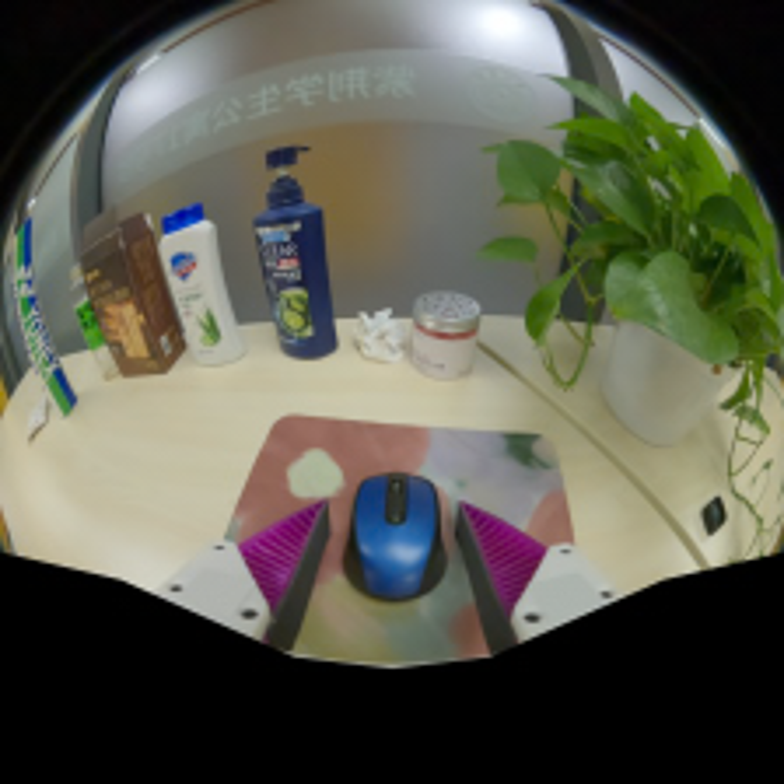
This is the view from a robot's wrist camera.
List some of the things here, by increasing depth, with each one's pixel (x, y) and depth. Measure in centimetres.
blue computer mouse: [393, 551], 15.1 cm
floral mouse pad: [302, 460], 24.0 cm
white shampoo bottle: [190, 253], 24.8 cm
dark blue pump bottle: [288, 236], 24.9 cm
glass jar: [446, 327], 28.2 cm
crumpled white tissue: [379, 337], 34.1 cm

